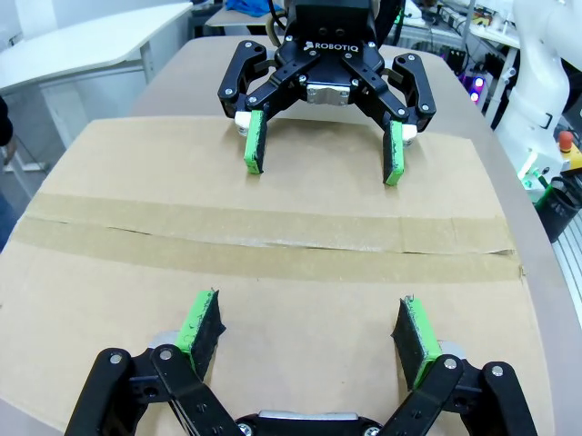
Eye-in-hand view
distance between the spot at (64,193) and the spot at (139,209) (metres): 0.072
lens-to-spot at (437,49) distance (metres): 1.354
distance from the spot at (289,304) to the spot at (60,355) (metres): 0.120
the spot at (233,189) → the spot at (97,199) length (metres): 0.094
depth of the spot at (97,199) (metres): 0.196
